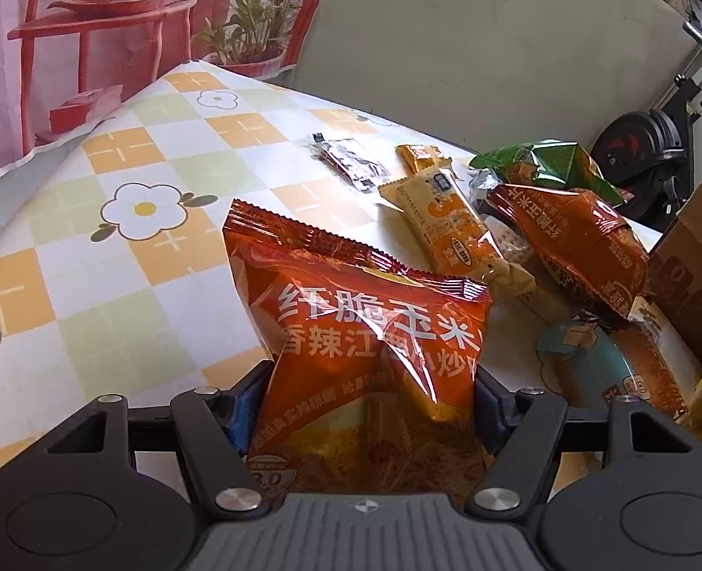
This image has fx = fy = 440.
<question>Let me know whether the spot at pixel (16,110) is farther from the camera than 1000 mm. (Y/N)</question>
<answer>N.</answer>
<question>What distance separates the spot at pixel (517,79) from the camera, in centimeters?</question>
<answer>142.8 cm.</answer>
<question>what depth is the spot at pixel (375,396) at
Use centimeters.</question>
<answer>11.6 cm.</answer>
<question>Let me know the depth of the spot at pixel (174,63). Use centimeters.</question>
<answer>84.5 cm.</answer>
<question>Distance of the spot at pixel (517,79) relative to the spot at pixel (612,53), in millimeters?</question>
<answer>414 mm.</answer>
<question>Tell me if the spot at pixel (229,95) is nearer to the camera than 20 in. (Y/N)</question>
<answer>Y.</answer>
